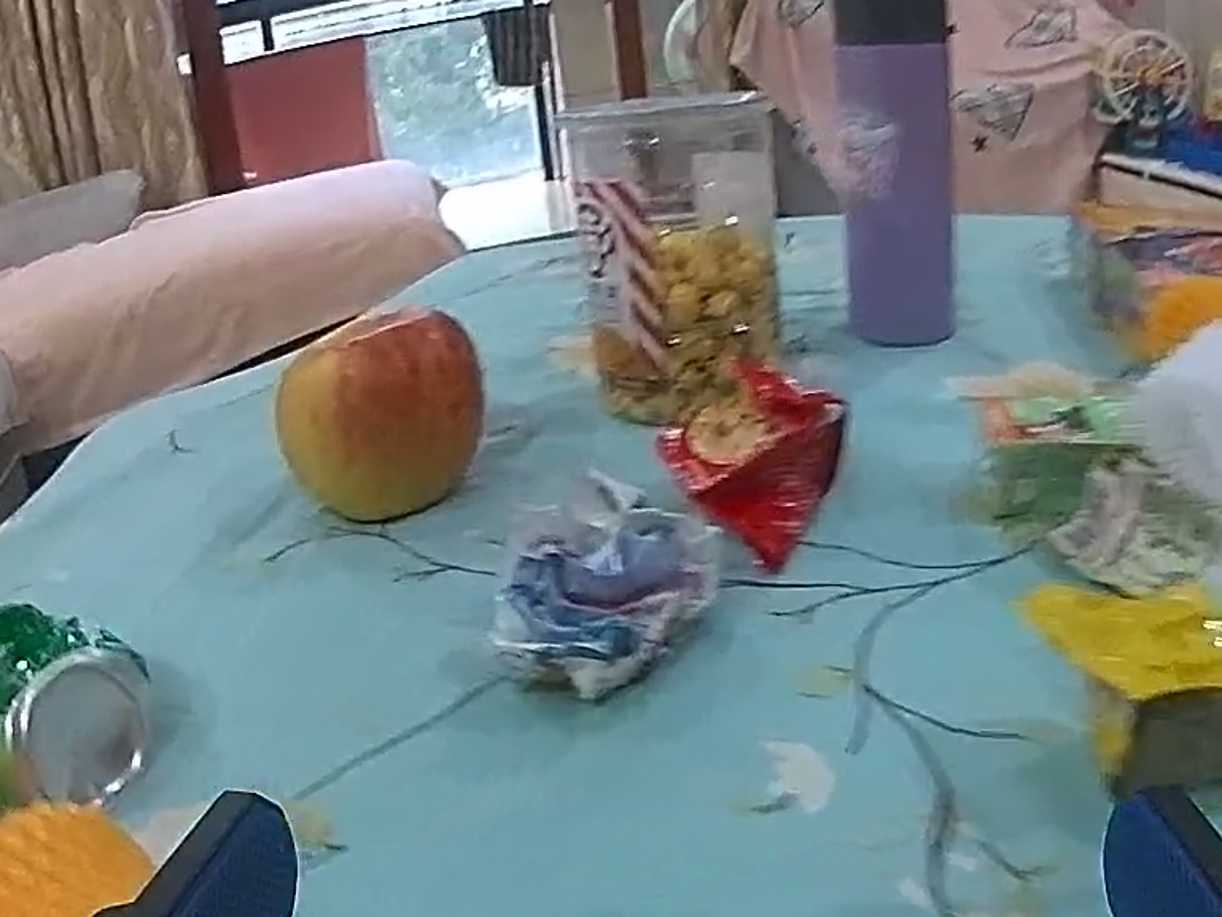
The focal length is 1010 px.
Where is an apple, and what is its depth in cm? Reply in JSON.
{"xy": [381, 414], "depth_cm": 34.9}
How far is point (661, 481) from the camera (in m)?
0.38
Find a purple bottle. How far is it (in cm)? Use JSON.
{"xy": [893, 164], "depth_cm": 47.0}
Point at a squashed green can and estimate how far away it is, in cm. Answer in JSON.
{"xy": [45, 707], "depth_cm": 23.4}
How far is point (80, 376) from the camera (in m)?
1.19
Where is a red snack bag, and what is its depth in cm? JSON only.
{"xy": [761, 452], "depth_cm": 34.9}
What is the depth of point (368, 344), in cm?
35.6
